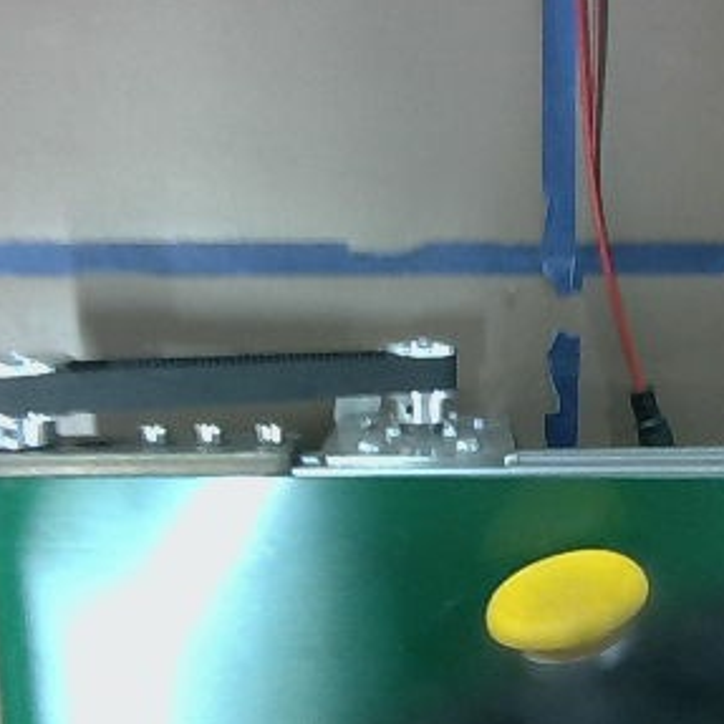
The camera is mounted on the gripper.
What's the physical length of the yellow button at [568, 604]?
=> approx. 1.5 inches
Would the yellow button at [568, 604] go between two walls 0.5 inches apart? (Y/N)
=> N
If I'm looking through this camera, how far away is the yellow button at [568, 604]?
=> approx. 11.4 inches
